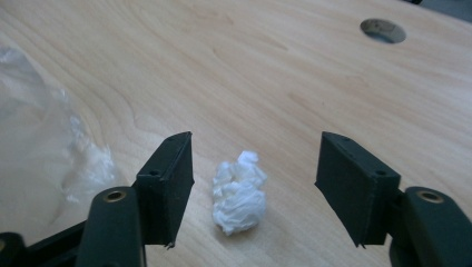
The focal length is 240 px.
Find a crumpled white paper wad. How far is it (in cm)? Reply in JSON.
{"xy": [239, 193], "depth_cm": 12.9}
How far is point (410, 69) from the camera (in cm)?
23.3
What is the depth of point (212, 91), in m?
0.210
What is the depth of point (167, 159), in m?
0.080
